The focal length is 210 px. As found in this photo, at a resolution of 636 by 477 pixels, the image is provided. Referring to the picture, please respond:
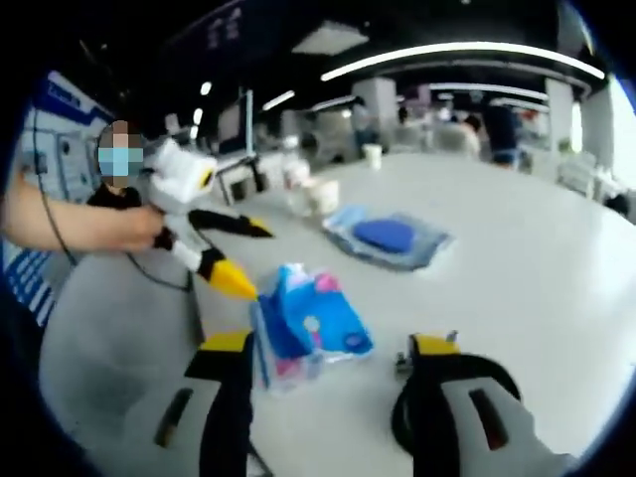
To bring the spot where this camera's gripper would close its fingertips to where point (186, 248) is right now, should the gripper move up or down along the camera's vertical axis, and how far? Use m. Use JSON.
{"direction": "up", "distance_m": 0.049}

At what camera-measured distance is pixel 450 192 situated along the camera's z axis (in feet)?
1.560

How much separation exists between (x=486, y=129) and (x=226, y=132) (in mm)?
2613

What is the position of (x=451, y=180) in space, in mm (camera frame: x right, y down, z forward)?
(390, -195, 561)

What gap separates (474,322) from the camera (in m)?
0.170

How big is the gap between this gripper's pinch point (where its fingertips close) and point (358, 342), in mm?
57

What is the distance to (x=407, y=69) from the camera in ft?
11.352

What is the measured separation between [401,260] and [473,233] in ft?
0.547

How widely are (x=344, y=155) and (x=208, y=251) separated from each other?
419.7 centimetres

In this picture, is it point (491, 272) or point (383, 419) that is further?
point (491, 272)

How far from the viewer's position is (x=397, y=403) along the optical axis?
0.123 metres

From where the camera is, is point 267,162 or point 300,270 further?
point 267,162

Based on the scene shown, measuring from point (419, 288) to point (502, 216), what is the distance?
0.307 meters

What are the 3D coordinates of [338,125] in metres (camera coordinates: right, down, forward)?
(0.229, -2.501, 4.027)

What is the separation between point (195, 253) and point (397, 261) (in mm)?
240

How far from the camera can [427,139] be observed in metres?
2.526

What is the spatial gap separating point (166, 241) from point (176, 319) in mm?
132

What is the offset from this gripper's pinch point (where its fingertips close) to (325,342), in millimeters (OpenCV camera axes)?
(-13, 33, 44)

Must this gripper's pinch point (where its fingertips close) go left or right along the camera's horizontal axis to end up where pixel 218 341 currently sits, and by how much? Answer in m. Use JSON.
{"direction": "left", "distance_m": 0.070}

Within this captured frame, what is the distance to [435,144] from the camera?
223.9 centimetres

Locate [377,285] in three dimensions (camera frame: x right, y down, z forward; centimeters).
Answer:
(6.1, 5.3, 25.0)

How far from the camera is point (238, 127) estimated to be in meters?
0.665

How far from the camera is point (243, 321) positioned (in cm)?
22.9

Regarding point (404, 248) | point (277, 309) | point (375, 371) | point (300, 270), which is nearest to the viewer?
point (375, 371)

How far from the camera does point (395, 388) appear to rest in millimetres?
138

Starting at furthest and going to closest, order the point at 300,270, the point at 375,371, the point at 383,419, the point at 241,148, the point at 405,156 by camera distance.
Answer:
the point at 405,156
the point at 241,148
the point at 300,270
the point at 375,371
the point at 383,419

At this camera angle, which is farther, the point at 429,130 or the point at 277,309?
the point at 429,130
